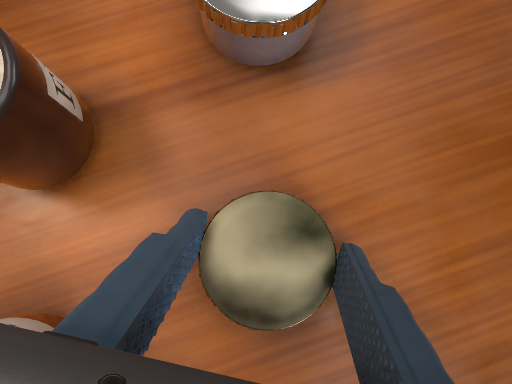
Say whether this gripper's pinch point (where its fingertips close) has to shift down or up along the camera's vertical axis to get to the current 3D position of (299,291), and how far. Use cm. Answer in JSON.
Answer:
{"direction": "down", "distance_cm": 2.2}

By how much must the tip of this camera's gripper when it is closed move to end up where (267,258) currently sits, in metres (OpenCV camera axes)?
(-0.002, 0.006, -0.006)

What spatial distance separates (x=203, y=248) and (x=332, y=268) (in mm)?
70

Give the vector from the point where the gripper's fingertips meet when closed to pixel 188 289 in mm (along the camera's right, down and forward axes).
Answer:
(-48, 28, 18)

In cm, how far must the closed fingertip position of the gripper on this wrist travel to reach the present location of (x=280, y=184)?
4.6

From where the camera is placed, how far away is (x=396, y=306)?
14.1 centimetres

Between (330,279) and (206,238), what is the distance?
0.069 meters

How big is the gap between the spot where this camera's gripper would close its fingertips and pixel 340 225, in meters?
0.052

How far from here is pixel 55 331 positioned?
9.0 centimetres

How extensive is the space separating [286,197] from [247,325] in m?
0.070

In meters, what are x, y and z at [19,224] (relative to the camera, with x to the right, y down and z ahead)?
(-0.144, 0.020, 0.228)

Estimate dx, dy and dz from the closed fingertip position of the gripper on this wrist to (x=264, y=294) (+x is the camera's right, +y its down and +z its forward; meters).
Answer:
(-0.003, 0.024, -0.009)

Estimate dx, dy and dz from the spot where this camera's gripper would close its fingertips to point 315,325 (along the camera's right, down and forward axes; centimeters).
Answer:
(2.7, 4.9, 1.6)

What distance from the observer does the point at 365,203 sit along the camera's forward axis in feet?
0.767

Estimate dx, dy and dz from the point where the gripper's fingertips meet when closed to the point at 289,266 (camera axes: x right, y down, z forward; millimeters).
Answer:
(10, 10, -6)

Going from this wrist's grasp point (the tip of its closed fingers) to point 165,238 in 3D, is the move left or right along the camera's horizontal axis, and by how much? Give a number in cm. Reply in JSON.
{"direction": "left", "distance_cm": 4.5}

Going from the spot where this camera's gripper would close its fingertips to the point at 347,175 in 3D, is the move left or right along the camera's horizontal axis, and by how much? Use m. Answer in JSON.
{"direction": "right", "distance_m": 0.050}

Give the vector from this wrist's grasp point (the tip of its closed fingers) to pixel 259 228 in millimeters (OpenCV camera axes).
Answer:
(-6, -10, -3)

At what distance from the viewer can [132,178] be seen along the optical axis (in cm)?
23.4

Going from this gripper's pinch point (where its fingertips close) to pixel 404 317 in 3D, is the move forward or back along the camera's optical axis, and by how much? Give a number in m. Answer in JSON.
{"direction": "back", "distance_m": 0.072}
